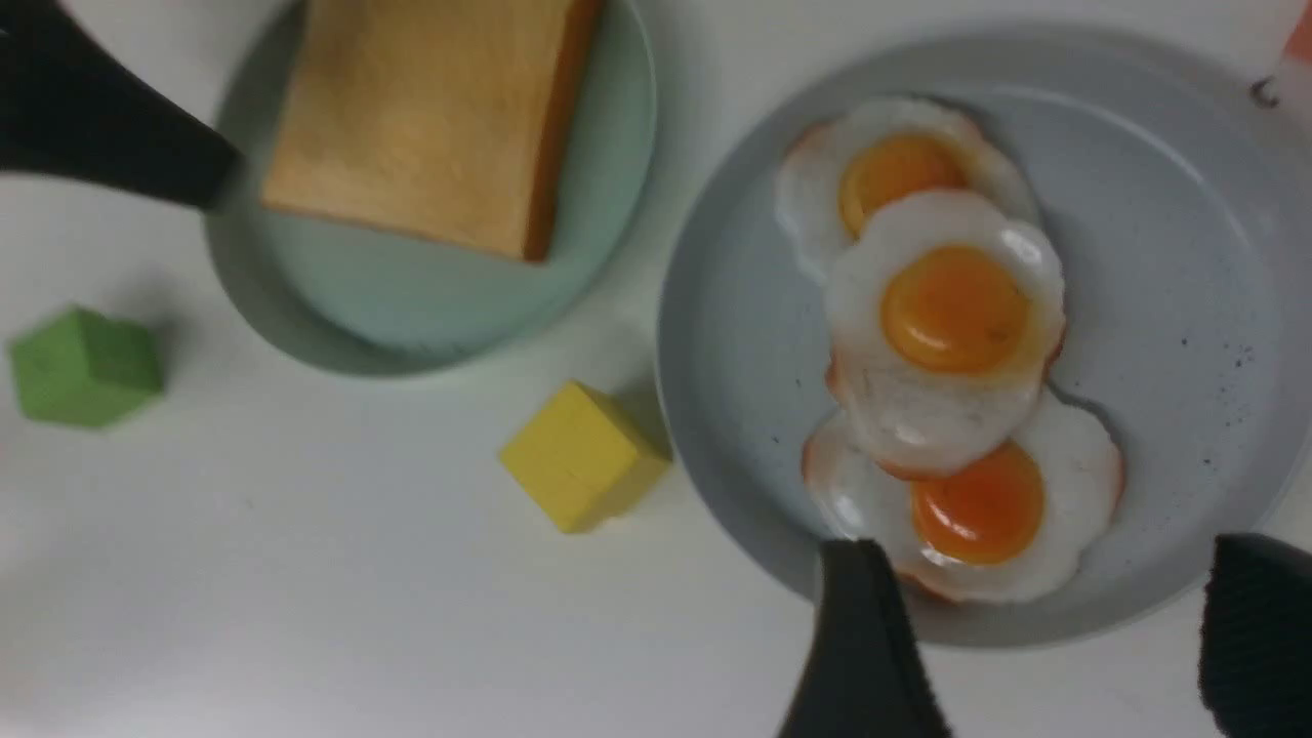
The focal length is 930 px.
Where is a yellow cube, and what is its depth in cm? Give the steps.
Position in the image: (585, 464)
Edge pixels: (538, 413), (627, 509)
Apparent span = √((627 - 538)² + (509 - 413)²) = 131 px
True span ≈ 4.2 cm
Depth = focal length × true span / apparent span = 930 × 4.2 / 131 = 29.8 cm
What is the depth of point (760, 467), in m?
0.300
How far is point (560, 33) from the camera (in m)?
0.320
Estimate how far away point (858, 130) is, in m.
0.305
